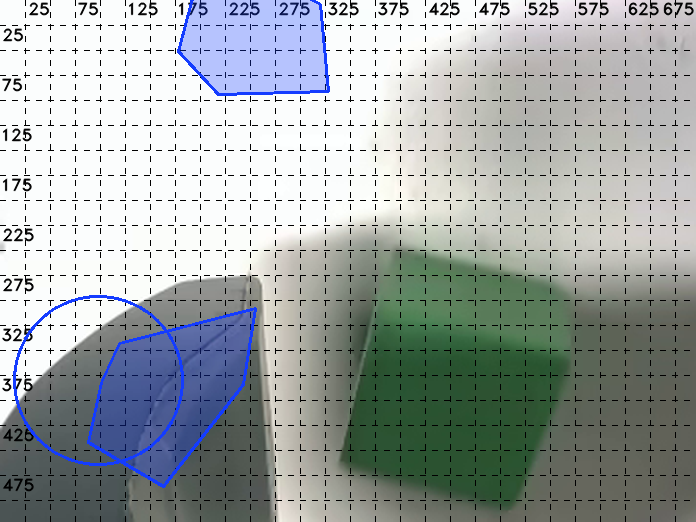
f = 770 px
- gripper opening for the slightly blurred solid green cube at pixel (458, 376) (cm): 4.1
